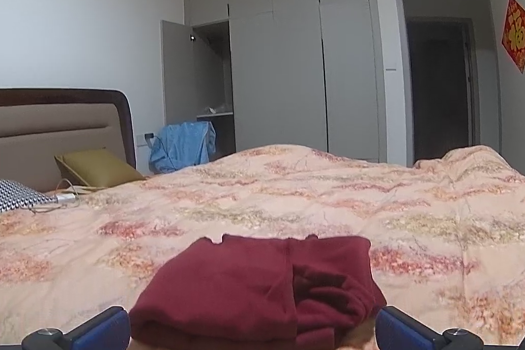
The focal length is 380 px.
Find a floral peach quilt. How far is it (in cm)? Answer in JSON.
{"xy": [475, 247], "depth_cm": 56.4}
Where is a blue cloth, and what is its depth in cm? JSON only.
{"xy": [187, 143], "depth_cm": 297.1}
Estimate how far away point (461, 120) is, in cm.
395.8
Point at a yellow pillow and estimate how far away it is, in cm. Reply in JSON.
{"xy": [88, 167], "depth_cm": 188.6}
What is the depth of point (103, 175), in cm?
189.5
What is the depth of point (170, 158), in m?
2.977
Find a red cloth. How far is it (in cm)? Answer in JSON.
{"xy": [241, 295], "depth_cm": 39.0}
